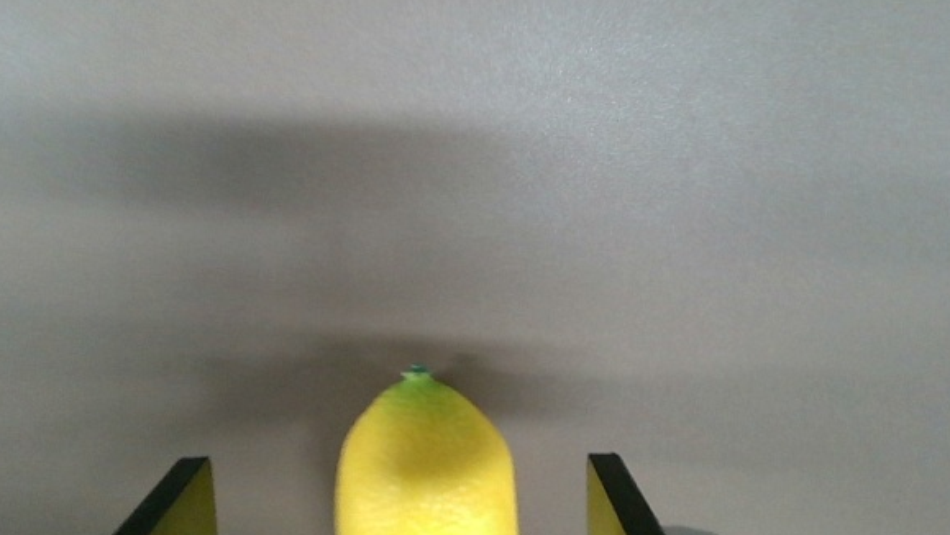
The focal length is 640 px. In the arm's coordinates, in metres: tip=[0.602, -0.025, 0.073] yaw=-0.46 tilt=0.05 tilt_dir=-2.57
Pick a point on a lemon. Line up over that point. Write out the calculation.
Lemon: at (425, 499)
Where the gripper would land: (413, 390)
Error right in the image: about 0.005 m
Error up in the image: about -0.021 m
Image right, in the arm's axes = (cos(yaw), sin(yaw)) = (cos(-0.46), sin(-0.46)) = (0.896, -0.444)
Image up, in the arm's axes = (-sin(yaw), cos(yaw)) = (0.444, 0.896)
Move = error right * image right + error up * image up = 0.005 * (0.896, -0.444) + (-0.021) * (0.444, 0.896) = (-0.005, -0.021) m
Goal = tip + move = (0.602, -0.025) + (-0.005, -0.021) = (0.597, -0.046) m
Distance to move = sqrt((-0.005)^2 + (-0.021)^2) = 0.022 m
Lined up before the move (within 0.02 m)? 0.022 >= 0.02, so no
